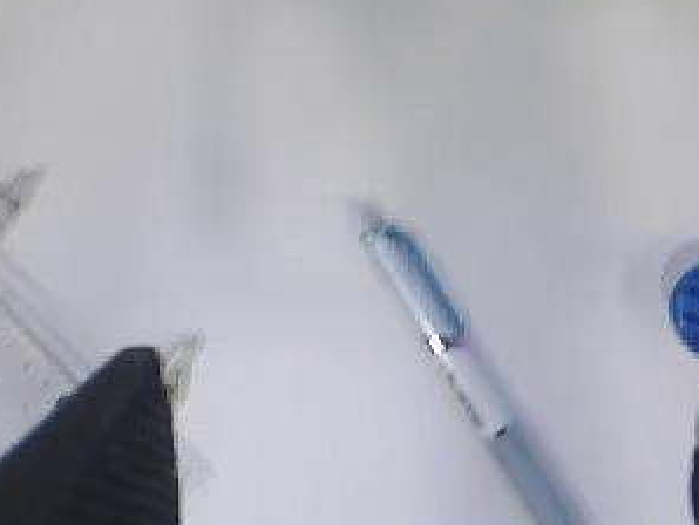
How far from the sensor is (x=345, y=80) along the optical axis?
0.42 m

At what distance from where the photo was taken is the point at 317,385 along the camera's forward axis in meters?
0.42

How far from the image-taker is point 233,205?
1.416ft

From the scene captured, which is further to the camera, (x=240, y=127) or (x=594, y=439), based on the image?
(x=240, y=127)

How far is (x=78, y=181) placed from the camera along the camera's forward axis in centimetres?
44.8

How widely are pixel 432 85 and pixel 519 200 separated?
0.05 meters

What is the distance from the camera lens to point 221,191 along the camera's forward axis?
0.43m

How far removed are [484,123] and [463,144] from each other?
0.035 feet

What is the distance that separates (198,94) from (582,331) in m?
0.17

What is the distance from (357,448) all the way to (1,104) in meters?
0.19

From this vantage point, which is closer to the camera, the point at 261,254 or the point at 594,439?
the point at 594,439

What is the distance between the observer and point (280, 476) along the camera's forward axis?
42.6 centimetres

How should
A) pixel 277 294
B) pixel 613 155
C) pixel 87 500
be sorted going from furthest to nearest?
pixel 277 294
pixel 613 155
pixel 87 500

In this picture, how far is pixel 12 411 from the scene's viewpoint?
451 mm

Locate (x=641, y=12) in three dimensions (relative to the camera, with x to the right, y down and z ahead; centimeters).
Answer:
(10.3, -8.7, 39.2)

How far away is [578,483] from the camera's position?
39.8cm

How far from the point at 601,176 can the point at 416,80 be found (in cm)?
7.6

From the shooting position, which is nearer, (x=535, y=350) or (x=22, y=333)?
(x=535, y=350)

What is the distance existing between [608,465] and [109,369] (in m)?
0.31

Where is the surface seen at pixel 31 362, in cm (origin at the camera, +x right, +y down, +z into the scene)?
(-11.7, 3.6, 44.6)

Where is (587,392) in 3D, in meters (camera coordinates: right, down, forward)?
(0.082, 0.045, 0.397)

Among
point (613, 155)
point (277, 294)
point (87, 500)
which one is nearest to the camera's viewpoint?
point (87, 500)

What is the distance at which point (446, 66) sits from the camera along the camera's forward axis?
0.41 metres
